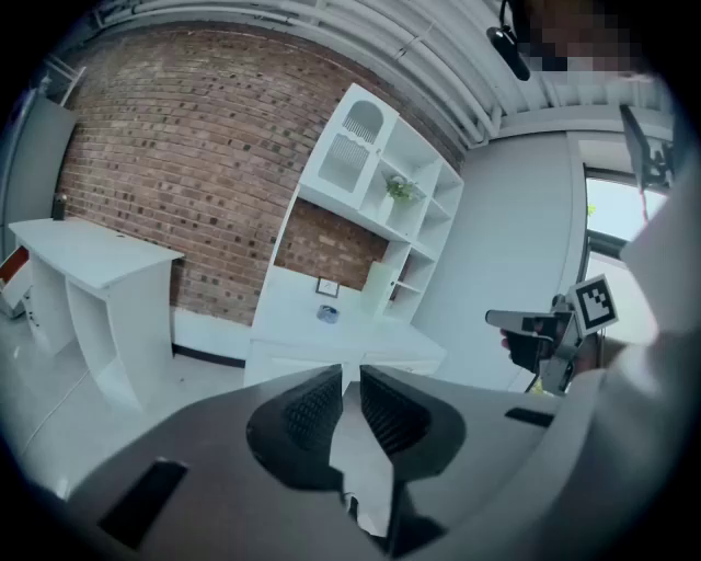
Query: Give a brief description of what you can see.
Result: A gripper's dark jaws point into a room with a brick wall, a white cabinet with shelves above a worktop, a separate white desk, and another hand-held device with a square black-and-white marker on the right.
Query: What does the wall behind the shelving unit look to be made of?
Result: It looks to be made of brick.
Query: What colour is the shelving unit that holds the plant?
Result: It is white.
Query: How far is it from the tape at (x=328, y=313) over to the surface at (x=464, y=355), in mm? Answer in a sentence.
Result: The vector from the tape at (x=328, y=313) to the surface at (x=464, y=355) has a length of 1113 mm.
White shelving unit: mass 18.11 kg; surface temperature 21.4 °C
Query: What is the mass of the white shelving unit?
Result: 18.11 kg
